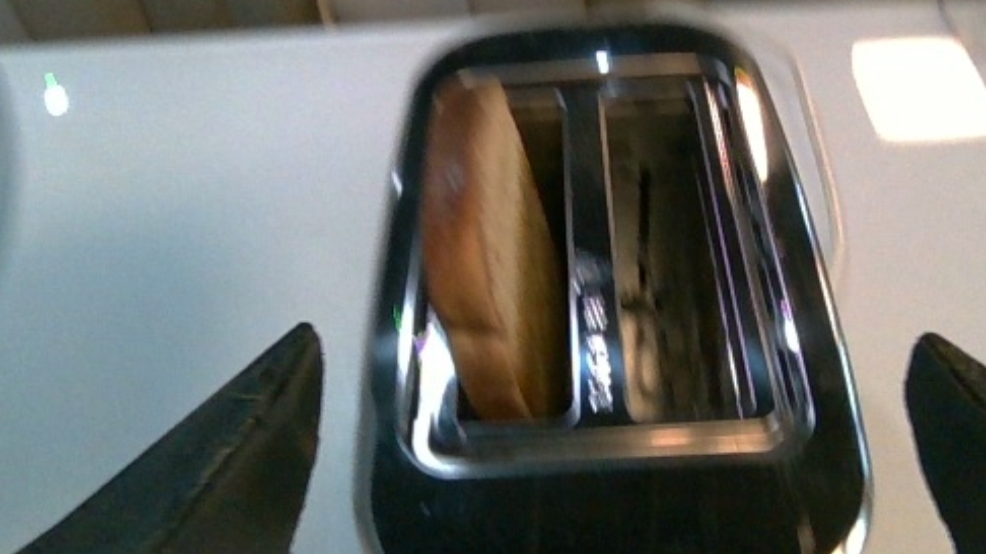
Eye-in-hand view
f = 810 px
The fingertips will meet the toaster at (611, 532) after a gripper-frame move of 9 mm to the right, 118 mm down and 61 mm forward.
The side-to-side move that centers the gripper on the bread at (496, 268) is 24 mm to the left.
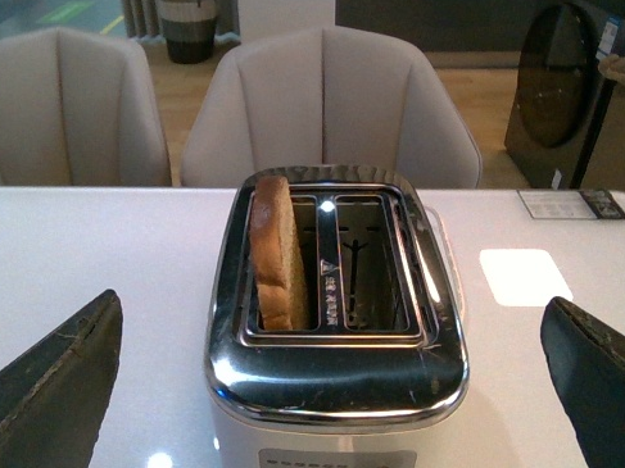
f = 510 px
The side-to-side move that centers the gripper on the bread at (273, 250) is 17 mm to the left.
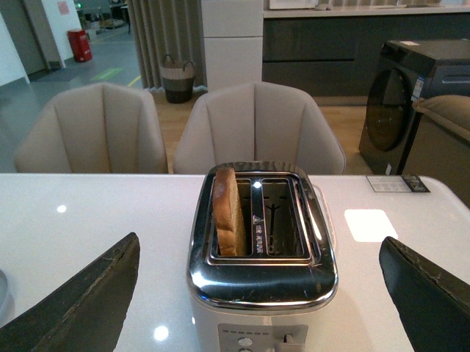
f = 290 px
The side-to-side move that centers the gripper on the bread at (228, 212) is 15 mm to the left.
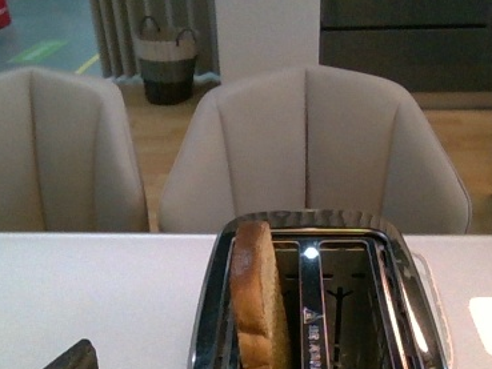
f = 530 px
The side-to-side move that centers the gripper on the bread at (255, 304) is 17 mm to the left.
